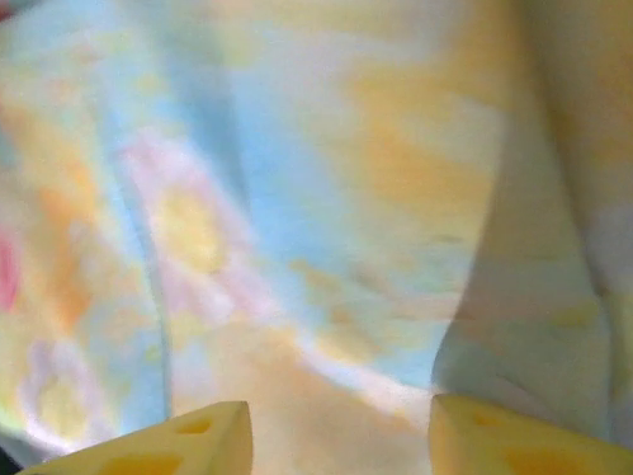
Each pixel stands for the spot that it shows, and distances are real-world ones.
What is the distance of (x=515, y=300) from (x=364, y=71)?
48 mm

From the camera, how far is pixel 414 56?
0.080 metres

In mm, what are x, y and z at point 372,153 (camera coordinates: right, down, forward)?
(10, -15, 89)

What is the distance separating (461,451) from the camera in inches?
2.88

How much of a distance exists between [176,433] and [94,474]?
13 millimetres

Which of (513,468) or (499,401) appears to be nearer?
(513,468)

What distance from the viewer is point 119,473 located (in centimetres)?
7.3

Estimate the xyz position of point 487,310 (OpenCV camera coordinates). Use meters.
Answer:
(0.031, 0.013, 0.089)

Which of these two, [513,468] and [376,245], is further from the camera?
[376,245]

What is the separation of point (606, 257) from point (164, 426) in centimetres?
7.8

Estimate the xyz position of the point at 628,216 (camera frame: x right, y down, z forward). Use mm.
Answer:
(50, -3, 77)

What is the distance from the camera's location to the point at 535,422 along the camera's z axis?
7.8 cm

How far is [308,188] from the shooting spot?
0.098 m

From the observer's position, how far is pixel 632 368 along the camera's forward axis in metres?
0.084

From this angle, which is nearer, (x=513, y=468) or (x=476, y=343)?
(x=513, y=468)

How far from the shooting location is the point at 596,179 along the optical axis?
7.7 centimetres

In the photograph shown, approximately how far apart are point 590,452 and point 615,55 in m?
0.057

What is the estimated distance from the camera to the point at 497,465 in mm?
66

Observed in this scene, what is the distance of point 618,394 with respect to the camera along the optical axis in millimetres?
86

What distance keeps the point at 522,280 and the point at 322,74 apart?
0.166 feet
